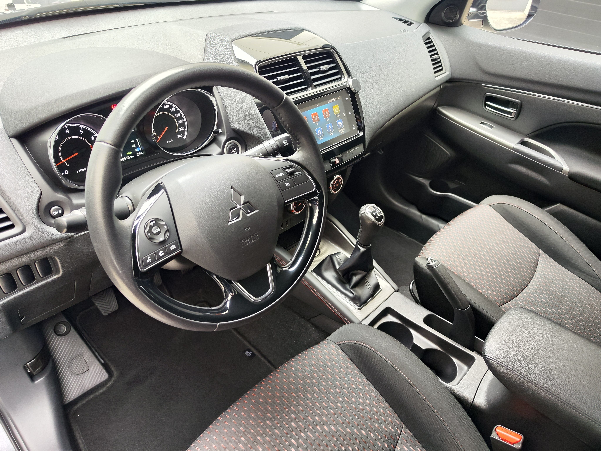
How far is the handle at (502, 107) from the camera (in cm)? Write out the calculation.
Edge pixels: (483, 99), (519, 109)
True span: about 11.6 cm
Span in the image = sqrt((519 - 483)^2 + (109 - 99)^2) = 37 px
Focal length: about 400 px
Depth = focal length * true span / span in the image = 400 * 11.6 / 37 = 125.4 cm
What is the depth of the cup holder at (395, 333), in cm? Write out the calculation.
Edge pixels: (381, 323), (413, 344)
True span: about 8.9 cm
Span in the image = sqrt((413 - 381)^2 + (344 - 323)^2) = 38 px
Depth = focal length * true span / span in the image = 400 * 8.9 / 38 = 93.7 cm
